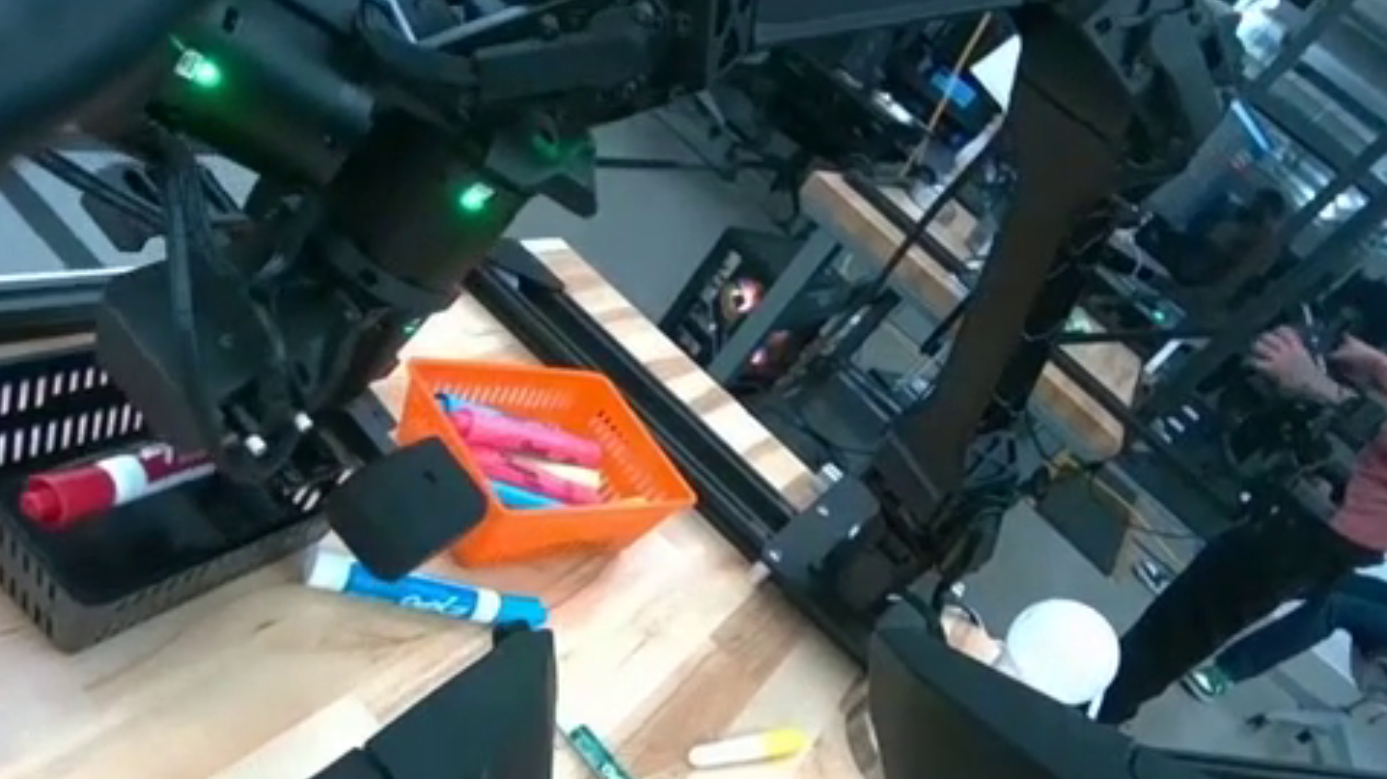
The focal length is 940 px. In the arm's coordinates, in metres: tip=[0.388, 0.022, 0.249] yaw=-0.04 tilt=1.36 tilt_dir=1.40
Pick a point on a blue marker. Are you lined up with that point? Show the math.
Blue marker: at (429, 595)
Going straight down, the gripper lands: below the image
Error right in the image ≈ 0.009 m
Error up in the image ≈ 0.266 m
Image right, in the arm's axes = (cos(yaw), sin(yaw)) = (cos(-0.04), sin(-0.04)) = (0.999, -0.040)
Image up, in the arm's axes = (-sin(yaw), cos(yaw)) = (0.040, 0.999)
Move = error right × image right + error up × image up = 0.009 × (0.999, -0.040) + 0.266 × (0.040, 0.999) = (0.020, 0.265) m
Target = tip + move = (0.388, 0.022) + (0.020, 0.265) = (0.408, 0.287) m
Length of the move = √(0.020² + 0.265²) = 0.266 m
Lined up (within 0.02 m)? 0.266 ≥ 0.02, so no
